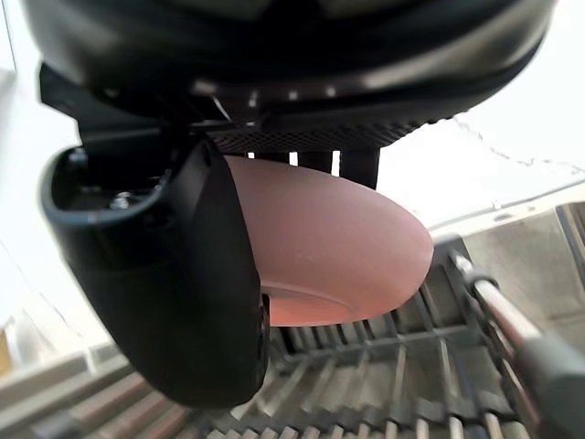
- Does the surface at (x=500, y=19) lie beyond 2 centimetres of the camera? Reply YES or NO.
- YES.
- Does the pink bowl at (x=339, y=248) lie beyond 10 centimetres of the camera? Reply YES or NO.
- NO.
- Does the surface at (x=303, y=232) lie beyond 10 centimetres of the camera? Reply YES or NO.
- NO.
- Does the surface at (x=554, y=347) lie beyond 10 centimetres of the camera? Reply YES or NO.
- NO.
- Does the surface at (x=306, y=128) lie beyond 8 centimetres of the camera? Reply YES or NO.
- NO.
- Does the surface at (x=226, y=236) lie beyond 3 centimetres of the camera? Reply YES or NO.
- YES.
